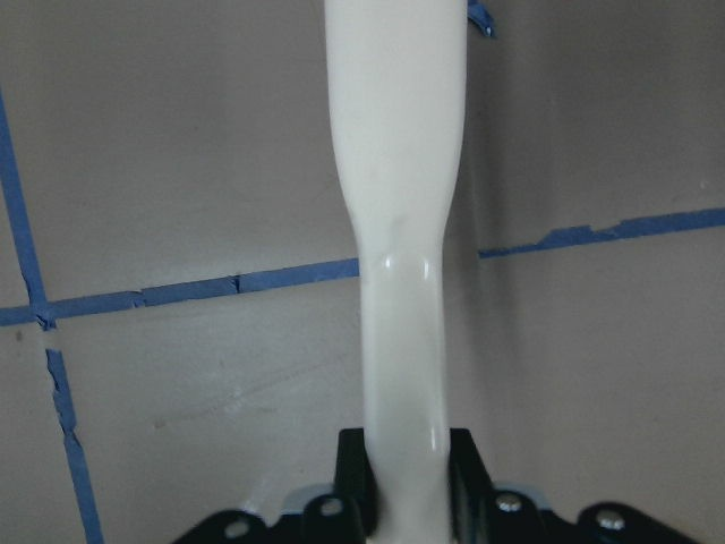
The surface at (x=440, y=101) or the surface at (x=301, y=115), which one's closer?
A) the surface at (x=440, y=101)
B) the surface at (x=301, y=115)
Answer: A) the surface at (x=440, y=101)
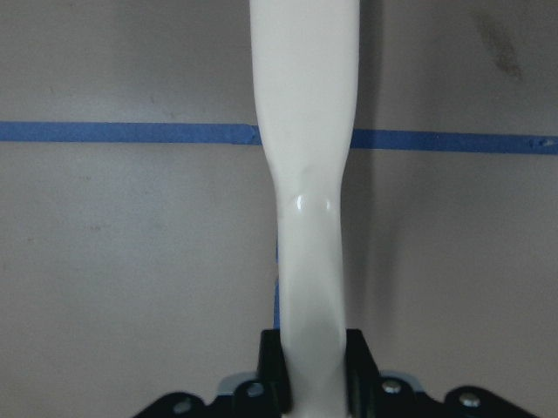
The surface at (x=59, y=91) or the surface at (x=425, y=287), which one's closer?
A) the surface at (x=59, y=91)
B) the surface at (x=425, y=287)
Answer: A) the surface at (x=59, y=91)
